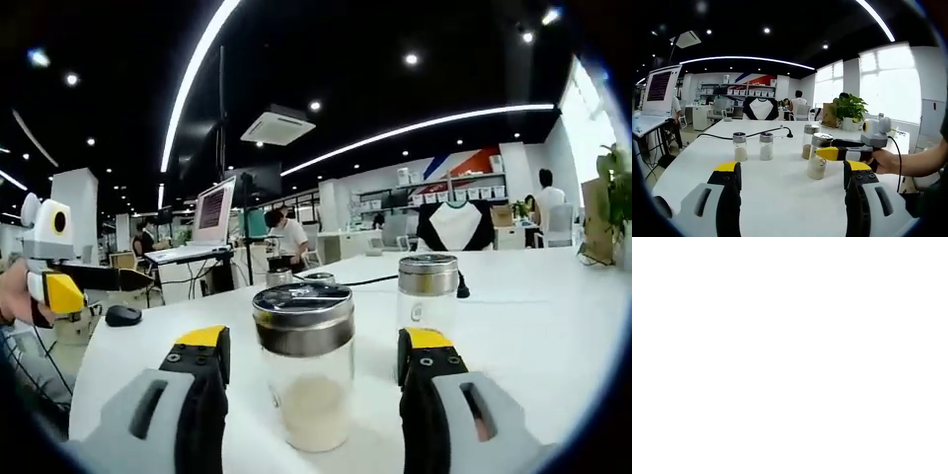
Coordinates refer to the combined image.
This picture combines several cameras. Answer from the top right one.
What's the camera depth reading for the white table near 780,188? Answer in cm. Return JSON. Answer: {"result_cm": 20.0}
The surface at 748,92 is how far from the camera? Answer in cm. Return JSON. Answer: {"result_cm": 449.3}
closest to cam between the surface at 735,139 and the surface at 721,104? Return JSON. Answer: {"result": "surface at 735,139"}
Could you estimate how far the surface at 731,179 is from the camera? Answer in cm. Return JSON. Answer: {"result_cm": 6.5}
distance camera the surface at 843,173
Answer in cm. Return JSON. Answer: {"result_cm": 26.0}
Which one is less deep in the scene, the surface at 787,86 or the surface at 833,199? Return JSON. Answer: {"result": "surface at 833,199"}
